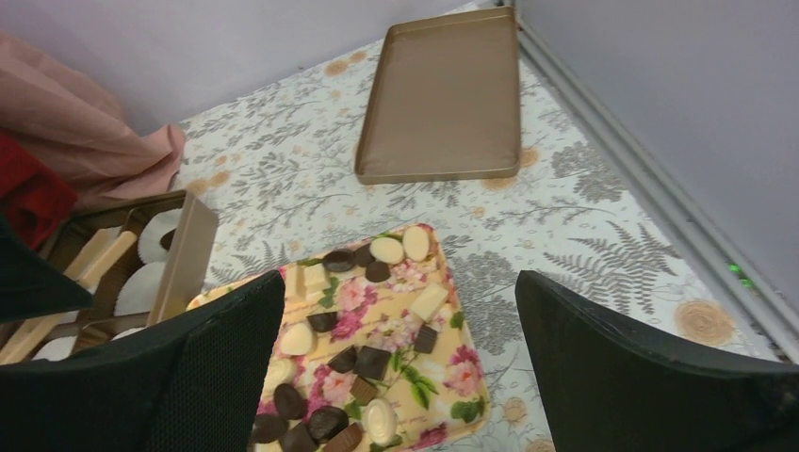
Measured against the claw, the chocolate at 289,402 lies left.
The distance from the fingertips to the flowered tray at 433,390 is 24.4 centimeters.
The gripper's remaining advance to be level with the chocolate at 289,402 is 3.4 centimeters.
